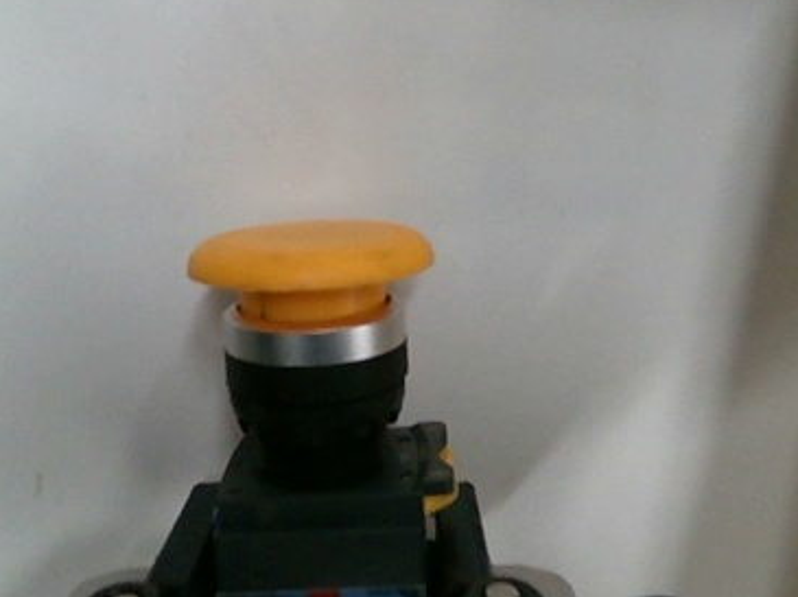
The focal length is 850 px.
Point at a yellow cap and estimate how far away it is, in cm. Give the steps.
Location: (302, 274)
Edge pixels: (198, 280), (423, 270)
Apparent span = √((423 - 198)² + (280 - 270)²) = 225 px
Actual span ≈ 3.6 cm
Depth = focal length × actual span / apparent span = 850 × 3.6 / 225 = 13.6 cm
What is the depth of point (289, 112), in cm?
15.4
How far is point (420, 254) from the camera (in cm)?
14.1
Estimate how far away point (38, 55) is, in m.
0.147
